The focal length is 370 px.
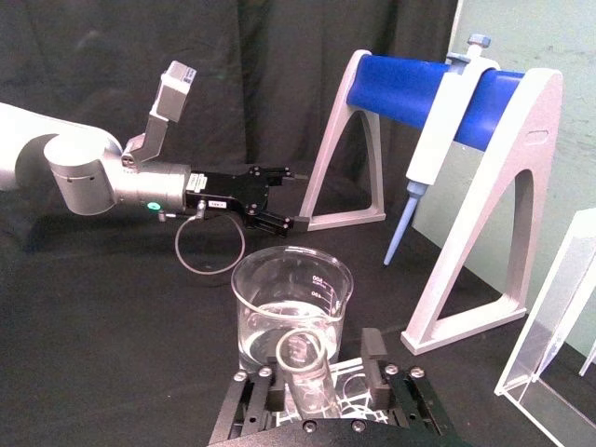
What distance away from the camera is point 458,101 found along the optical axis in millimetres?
332

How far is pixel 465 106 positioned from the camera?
334 millimetres

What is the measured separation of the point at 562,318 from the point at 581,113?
0.509 meters

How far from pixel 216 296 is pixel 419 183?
26.8 cm

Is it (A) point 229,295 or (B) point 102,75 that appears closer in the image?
(A) point 229,295

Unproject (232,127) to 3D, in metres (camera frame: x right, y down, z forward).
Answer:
(-0.152, -0.227, 0.853)

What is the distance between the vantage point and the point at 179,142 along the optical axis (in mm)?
838

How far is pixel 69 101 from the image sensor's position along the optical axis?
0.737 meters

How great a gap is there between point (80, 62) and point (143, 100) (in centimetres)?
12.8

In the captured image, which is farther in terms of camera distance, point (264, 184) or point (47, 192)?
point (47, 192)

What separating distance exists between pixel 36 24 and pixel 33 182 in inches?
16.80

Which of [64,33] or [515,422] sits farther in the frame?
[64,33]

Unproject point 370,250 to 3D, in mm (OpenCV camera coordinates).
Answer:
(113, 42, 571)

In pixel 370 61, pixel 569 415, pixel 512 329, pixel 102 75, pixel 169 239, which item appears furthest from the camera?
pixel 102 75

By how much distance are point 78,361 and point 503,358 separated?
0.429 meters

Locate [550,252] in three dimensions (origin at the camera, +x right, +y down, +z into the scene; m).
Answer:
(0.494, 0.056, 0.709)

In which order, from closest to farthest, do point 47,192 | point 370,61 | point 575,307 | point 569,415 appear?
point 575,307, point 569,415, point 370,61, point 47,192

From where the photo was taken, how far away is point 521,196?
35.2cm

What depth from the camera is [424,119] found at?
0.395 metres

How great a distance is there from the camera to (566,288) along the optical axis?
28.2 cm

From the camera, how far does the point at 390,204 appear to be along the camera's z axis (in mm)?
1043

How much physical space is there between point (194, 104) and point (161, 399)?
0.649 m

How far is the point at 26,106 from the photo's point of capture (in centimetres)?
72.1
